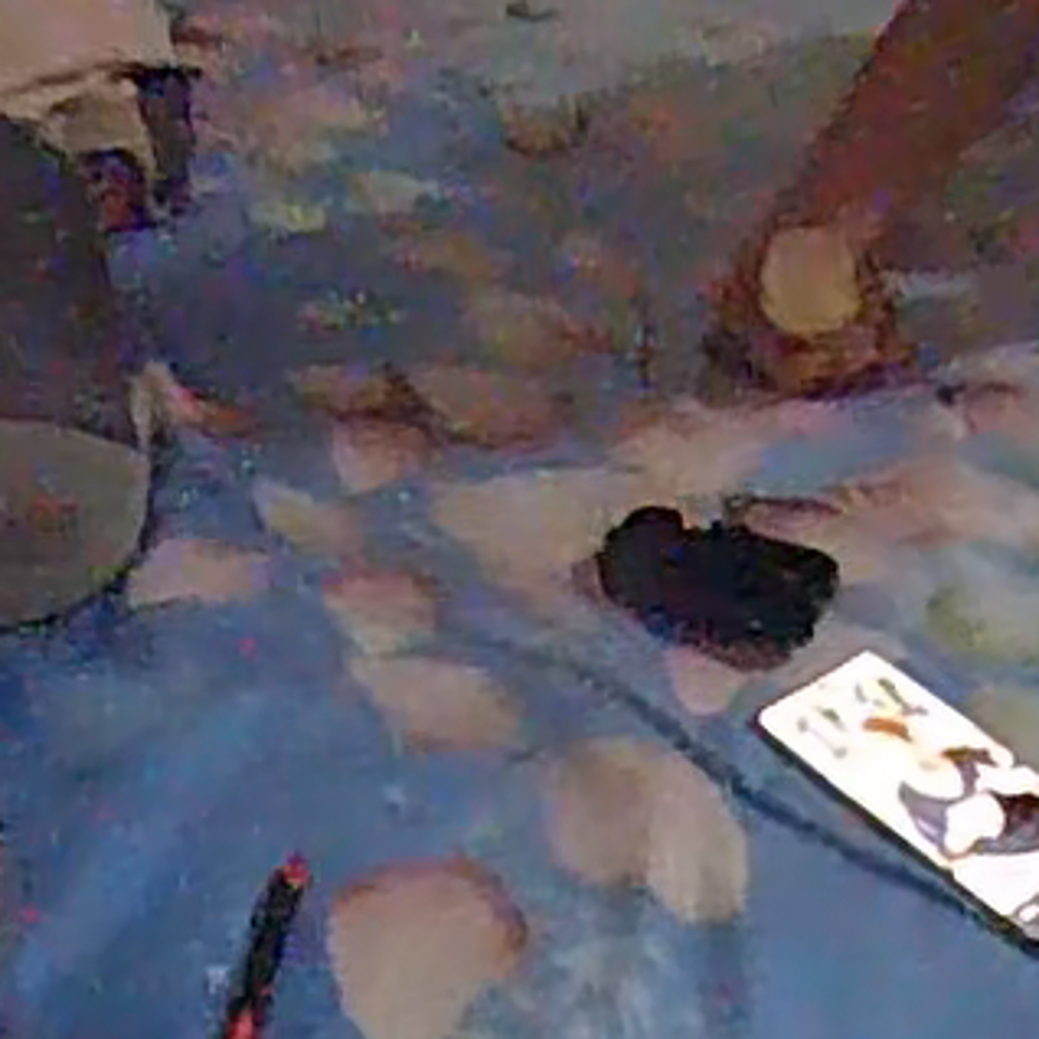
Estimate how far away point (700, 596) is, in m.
0.894
